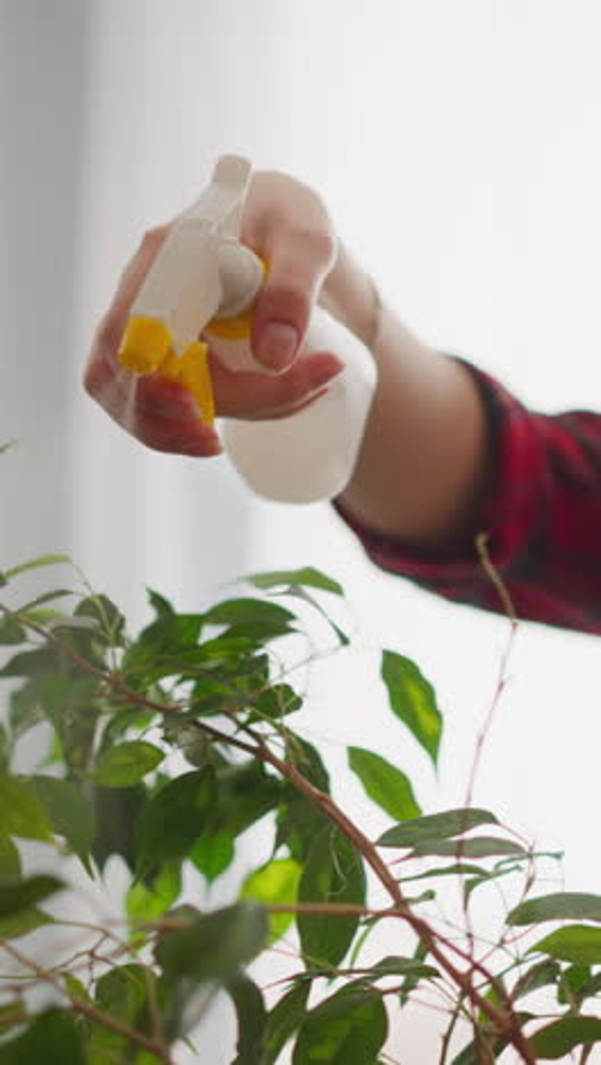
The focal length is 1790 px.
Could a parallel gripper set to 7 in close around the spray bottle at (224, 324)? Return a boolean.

True

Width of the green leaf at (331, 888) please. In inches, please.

~1.1 in

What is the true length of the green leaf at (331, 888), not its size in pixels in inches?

~2.3 in

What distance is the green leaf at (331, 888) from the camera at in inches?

~31.2 in

